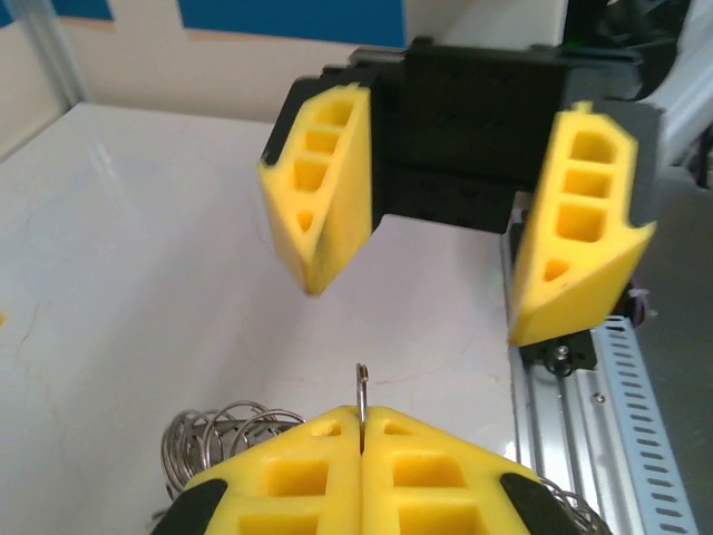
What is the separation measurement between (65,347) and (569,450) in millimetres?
473

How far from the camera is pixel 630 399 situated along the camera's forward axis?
39.7 cm

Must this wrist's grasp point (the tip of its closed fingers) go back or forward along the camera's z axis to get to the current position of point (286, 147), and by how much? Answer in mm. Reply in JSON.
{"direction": "forward", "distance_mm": 34}

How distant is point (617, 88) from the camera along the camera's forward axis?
12.2 cm

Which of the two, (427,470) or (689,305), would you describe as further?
(689,305)

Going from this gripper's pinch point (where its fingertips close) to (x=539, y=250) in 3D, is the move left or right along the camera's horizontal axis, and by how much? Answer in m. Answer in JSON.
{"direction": "right", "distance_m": 0.040}

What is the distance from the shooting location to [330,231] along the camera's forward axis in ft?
0.405

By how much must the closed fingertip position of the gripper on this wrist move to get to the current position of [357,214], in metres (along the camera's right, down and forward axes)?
(-0.002, -0.052, 0.054)

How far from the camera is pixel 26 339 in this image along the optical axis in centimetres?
42.7

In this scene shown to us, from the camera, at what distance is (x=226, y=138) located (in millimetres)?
683

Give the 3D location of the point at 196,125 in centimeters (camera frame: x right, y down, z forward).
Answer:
(-26.1, -23.0, 71.0)

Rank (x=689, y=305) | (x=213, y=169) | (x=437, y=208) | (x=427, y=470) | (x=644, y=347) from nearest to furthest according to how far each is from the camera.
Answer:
(x=427, y=470) < (x=437, y=208) < (x=644, y=347) < (x=689, y=305) < (x=213, y=169)

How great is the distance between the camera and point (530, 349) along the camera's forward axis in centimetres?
42.1

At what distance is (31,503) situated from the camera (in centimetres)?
32.9

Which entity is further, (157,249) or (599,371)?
(157,249)

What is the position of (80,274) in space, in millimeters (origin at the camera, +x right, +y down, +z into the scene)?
(-309, 9, 485)

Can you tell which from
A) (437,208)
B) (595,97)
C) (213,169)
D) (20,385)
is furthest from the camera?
(213,169)

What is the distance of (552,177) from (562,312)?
3.4 centimetres

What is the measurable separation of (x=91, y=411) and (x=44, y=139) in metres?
0.503

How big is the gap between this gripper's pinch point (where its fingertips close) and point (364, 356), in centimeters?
33.4

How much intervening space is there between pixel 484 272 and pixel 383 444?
0.451 meters

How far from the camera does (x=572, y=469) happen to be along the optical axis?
0.355 meters

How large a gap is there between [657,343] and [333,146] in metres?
0.455

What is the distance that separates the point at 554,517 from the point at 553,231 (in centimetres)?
6.5

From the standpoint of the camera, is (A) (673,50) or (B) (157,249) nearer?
(A) (673,50)

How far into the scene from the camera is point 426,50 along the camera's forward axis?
0.465 ft

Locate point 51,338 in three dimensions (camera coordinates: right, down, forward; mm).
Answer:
(-301, 70, 428)
